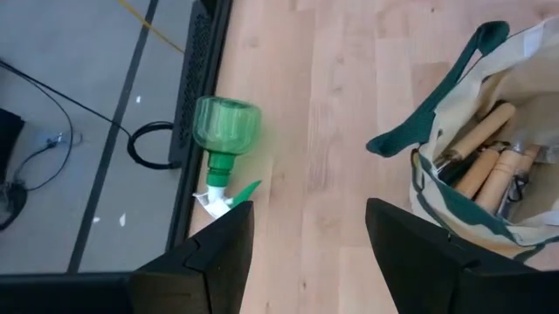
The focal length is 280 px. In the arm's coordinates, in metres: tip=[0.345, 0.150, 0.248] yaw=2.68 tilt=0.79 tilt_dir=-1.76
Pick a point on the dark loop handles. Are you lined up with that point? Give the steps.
Dark loop handles: at (437, 96)
Going straight down, the gripper lands at: (346, 257)
Gap right in the picture: about 0.093 m
Gap up in the picture: about 0.118 m
Picture right, in the arm's axes = (cos(yaw), sin(yaw)) = (cos(2.68), sin(2.68)) = (-0.895, 0.445)
Picture up, in the arm's axes = (-sin(yaw), cos(yaw)) = (-0.445, -0.895)
Move = gap right * picture right + gap up * picture up = 0.093 * (-0.895, 0.445) + 0.118 * (-0.445, -0.895) = (-0.136, -0.064) m
Target = tip + move = (0.345, 0.150) + (-0.136, -0.064) = (0.209, 0.086) m
Length of the move = sqrt((-0.136)^2 + (-0.064)^2) = 0.150 m
Lined up (within 0.02 m)? 0.150 >= 0.02, so no
